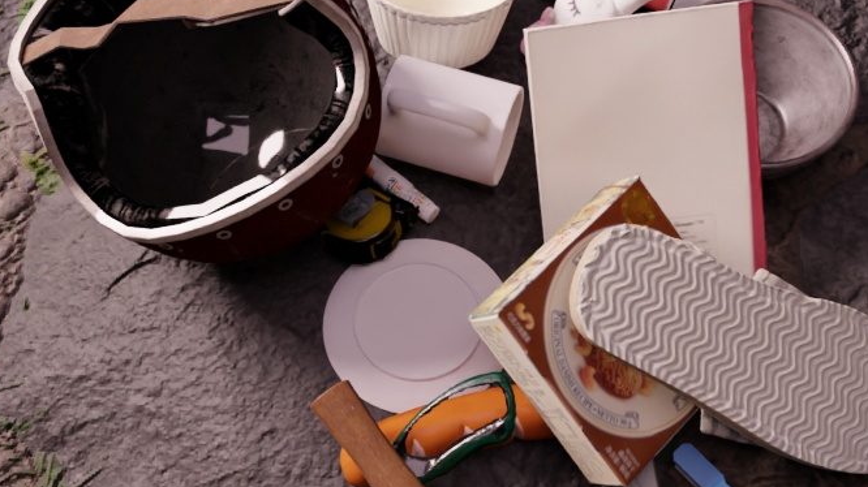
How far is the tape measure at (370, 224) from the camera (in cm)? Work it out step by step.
Opposite edges: (395, 196), (338, 259)
Actual size ≈ 6.1 cm
Apparent size = sqrt((395 - 338)^2 + (259 - 196)^2) = 85 px
Focal length ≈ 1200 px
Depth = focal length * actual size / apparent size = 1200 * 6.1 / 85 = 86.1 cm
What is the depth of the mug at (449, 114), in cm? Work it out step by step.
Opposite edges: (382, 98), (516, 134)
Actual size ≈ 9.9 cm
Apparent size = sqrt((516 - 382)^2 + (134 - 98)^2) = 139 px
Depth = focal length * actual size / apparent size = 1200 * 9.9 / 139 = 85.5 cm
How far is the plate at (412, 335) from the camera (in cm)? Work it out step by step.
Opposite edges: (327, 357), (494, 357)
Actual size ≈ 11.7 cm
Apparent size = 494 - 327 = 167 px
Depth = focal length * actual size / apparent size = 1200 * 11.7 / 167 = 84.1 cm
